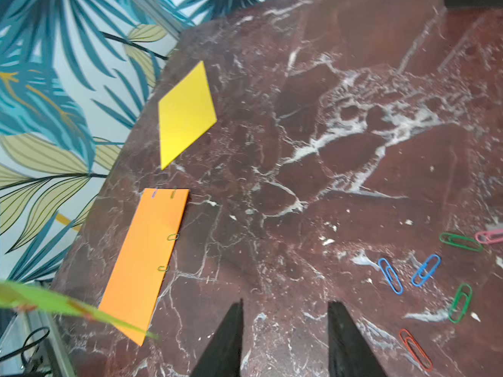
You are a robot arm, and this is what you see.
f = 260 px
With respect to the fingers, the orange document at (x=146, y=260) is located on the left.
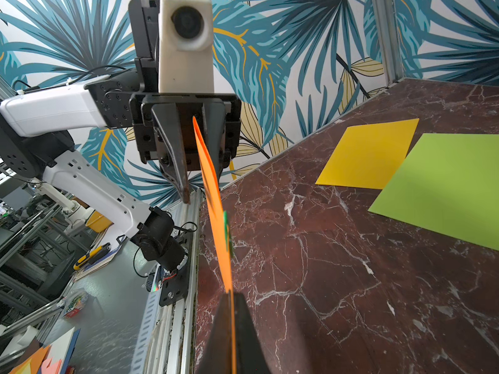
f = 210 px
With respect to the fingers, the green sheet at (x=461, y=187) is located on the right.
